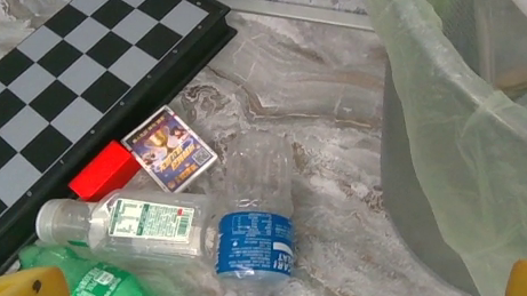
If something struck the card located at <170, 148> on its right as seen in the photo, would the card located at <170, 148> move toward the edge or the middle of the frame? the edge
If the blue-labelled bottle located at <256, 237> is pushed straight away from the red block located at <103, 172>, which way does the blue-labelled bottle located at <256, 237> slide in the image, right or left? right
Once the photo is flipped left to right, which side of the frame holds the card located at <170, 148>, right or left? right
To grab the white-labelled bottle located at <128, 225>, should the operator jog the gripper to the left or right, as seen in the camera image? left
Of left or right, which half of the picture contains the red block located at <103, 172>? left
